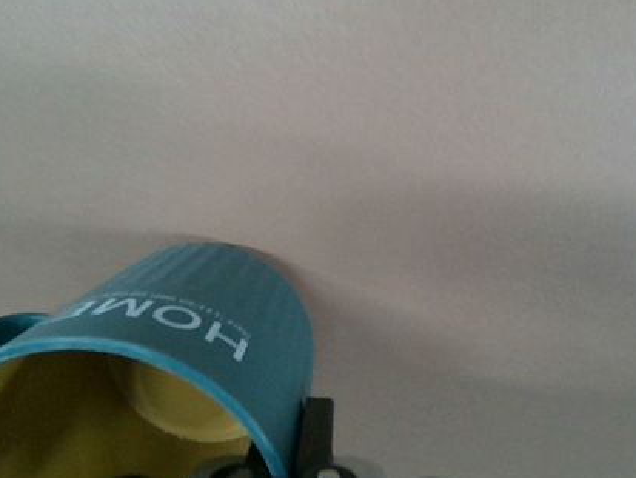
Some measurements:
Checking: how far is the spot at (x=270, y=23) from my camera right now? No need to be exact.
Roughly 8in.
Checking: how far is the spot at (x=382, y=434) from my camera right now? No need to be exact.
Roughly 9in.
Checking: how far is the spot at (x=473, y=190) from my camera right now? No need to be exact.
Roughly 8in.
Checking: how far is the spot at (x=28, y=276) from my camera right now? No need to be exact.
Roughly 9in.
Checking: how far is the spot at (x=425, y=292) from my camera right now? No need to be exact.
Roughly 8in.
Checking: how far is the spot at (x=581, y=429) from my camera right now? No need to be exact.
Roughly 9in.
